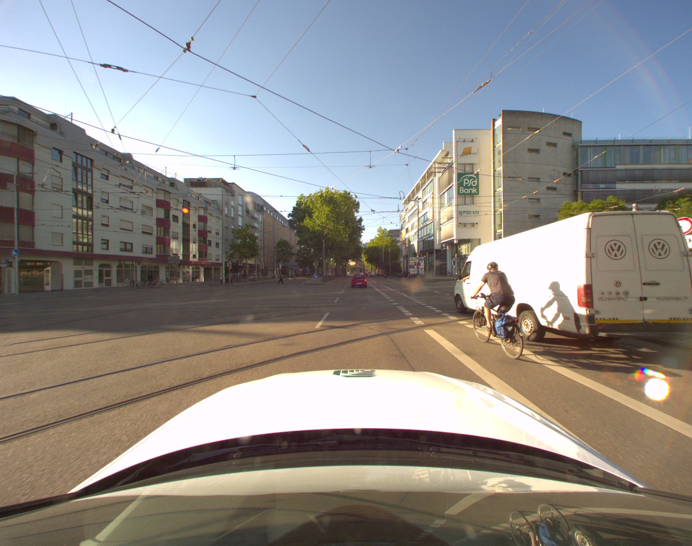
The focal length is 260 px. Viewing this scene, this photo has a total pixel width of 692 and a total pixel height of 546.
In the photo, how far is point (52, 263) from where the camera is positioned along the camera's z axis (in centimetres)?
2604

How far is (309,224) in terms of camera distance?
46.6 m

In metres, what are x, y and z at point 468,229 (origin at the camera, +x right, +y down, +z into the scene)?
(19.63, -6.86, 43.31)

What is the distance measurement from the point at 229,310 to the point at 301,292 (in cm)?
1000

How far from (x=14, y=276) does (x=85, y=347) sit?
28.9 metres

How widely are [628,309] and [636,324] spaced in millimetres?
245

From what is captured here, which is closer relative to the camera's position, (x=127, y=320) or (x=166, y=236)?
(x=127, y=320)

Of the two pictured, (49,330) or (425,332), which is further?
(49,330)

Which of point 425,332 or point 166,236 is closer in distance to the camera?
point 425,332

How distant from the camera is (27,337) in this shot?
259 inches

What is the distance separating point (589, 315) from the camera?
429 cm

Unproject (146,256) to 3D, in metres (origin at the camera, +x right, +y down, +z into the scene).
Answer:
(-29.14, -2.05, 36.86)

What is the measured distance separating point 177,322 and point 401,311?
7913 mm

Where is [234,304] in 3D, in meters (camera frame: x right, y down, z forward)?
(-5.90, 1.66, 13.15)

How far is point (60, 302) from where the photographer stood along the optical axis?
14850 millimetres

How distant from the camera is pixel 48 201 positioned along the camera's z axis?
82.0 ft

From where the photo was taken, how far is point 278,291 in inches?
861

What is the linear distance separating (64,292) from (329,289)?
23.7 meters

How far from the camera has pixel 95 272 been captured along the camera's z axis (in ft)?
96.7

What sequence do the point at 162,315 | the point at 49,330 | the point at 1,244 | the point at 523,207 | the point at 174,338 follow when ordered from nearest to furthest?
the point at 174,338
the point at 49,330
the point at 162,315
the point at 1,244
the point at 523,207

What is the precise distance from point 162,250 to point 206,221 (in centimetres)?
1196

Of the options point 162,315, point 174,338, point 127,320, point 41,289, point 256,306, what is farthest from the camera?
point 41,289

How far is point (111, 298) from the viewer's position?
16728 millimetres
